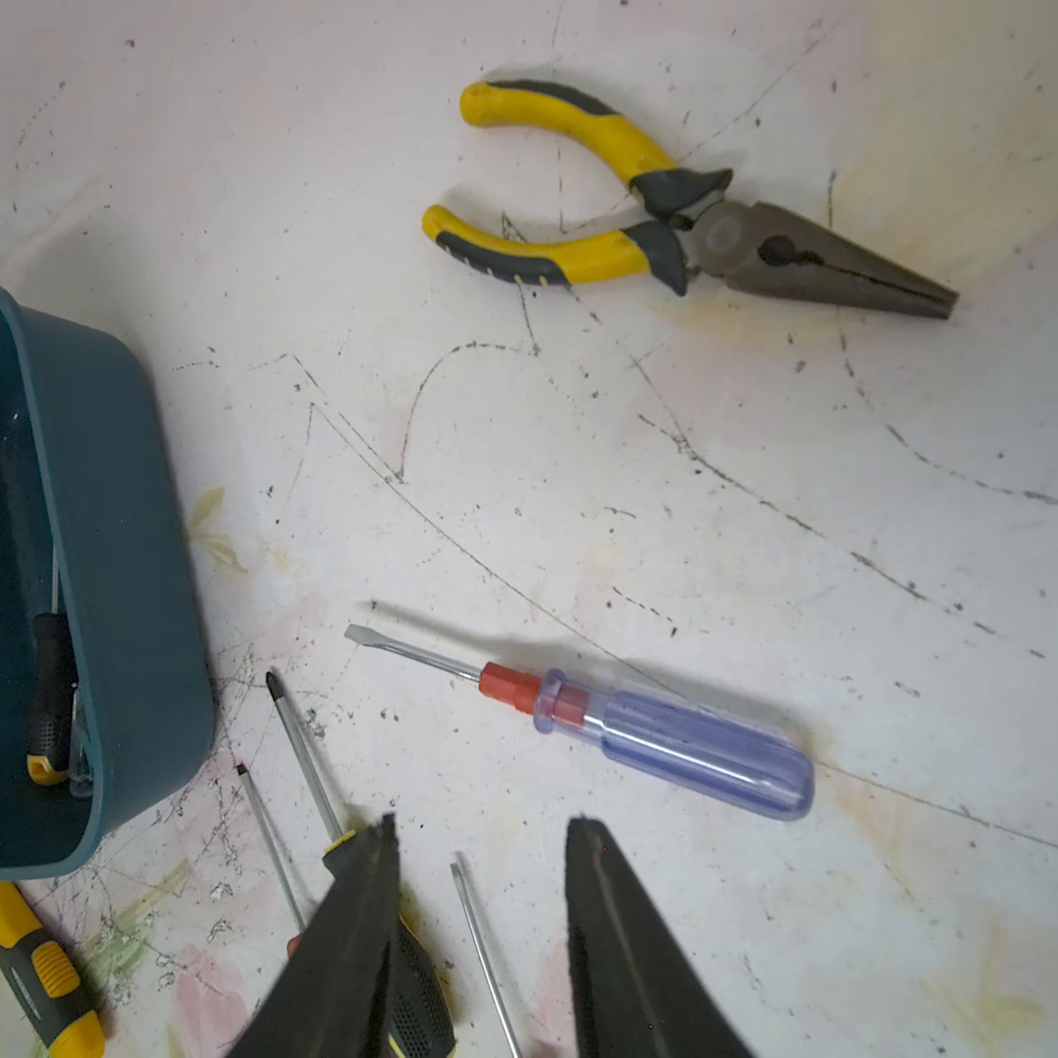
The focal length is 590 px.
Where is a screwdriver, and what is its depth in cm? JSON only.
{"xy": [722, 758], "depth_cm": 17.1}
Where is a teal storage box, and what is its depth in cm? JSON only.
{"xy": [17, 457], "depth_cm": 35.9}
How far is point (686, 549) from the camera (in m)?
0.191
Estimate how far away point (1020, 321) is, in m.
0.151
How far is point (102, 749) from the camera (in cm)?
22.9
